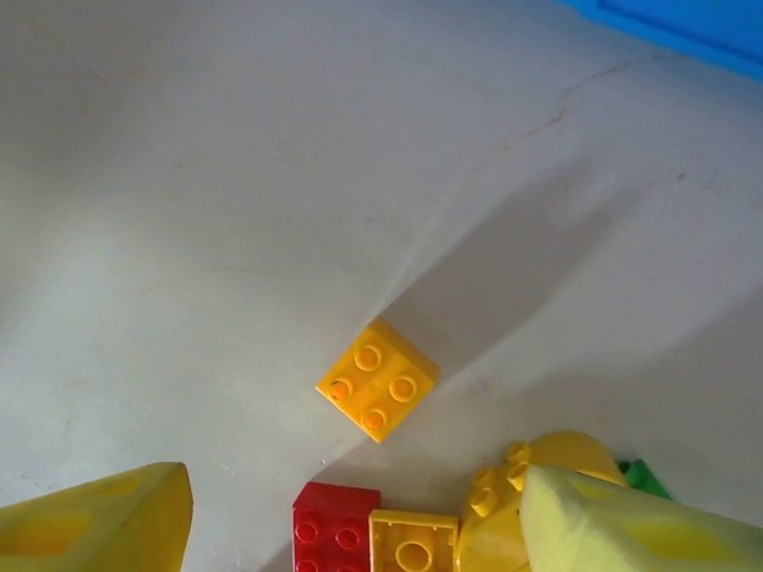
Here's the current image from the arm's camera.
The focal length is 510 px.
Question: how much to move the arm left or right and up or down so it lines up with the red brick located at (334,545)
Answer: Approximately 0.008 meters left and 0.094 meters down.

Question: what's the side-to-side gap from the fingers to the yellow brick located at (413,564)
Answer: It's 0.021 meters right.

Question: What's the approach distance from the fingertips to the red brick located at (334,545)?
Answer: 0.061 meters forward.

Question: How far ahead of the fingertips, in the direction they point, is the yellow brick located at (413,564)?
Answer: The yellow brick located at (413,564): 0.054 meters.

Question: To aim at the yellow brick located at (413,564), must I shift up or down in what my camera sees?
Answer: Shift down.

